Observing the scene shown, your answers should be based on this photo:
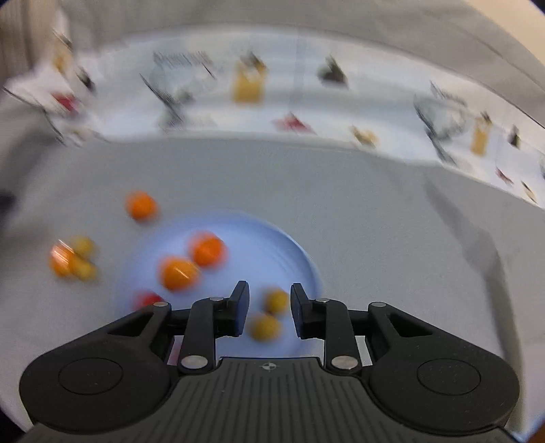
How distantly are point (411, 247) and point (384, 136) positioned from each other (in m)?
0.282

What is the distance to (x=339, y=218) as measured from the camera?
13.33 inches

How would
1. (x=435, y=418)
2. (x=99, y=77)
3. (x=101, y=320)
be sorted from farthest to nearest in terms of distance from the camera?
(x=99, y=77) > (x=101, y=320) > (x=435, y=418)

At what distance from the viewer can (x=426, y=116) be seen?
0.481 m

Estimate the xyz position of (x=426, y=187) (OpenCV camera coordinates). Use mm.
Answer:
(275, -71, 382)

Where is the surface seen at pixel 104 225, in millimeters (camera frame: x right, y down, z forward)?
(-229, -5, 300)

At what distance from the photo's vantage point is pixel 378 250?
0.308 metres

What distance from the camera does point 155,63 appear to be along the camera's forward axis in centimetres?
44.1

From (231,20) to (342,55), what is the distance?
0.246 metres

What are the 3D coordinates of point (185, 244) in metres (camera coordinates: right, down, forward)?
(-0.097, 0.018, 0.283)

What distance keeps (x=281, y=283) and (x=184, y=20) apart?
550mm

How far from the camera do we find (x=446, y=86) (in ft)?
1.394

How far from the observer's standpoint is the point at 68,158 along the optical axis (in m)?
0.378

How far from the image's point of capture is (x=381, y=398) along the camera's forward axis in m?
0.042

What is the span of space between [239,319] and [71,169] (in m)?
0.471

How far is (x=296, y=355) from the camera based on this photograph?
0.212 metres

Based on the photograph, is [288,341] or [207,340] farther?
[288,341]

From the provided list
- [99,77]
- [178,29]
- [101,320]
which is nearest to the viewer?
[101,320]

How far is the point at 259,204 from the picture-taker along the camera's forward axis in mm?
345

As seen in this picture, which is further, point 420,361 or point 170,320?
point 170,320

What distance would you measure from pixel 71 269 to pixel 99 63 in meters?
0.514

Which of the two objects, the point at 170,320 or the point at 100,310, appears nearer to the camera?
the point at 170,320

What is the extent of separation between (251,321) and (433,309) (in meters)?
0.218
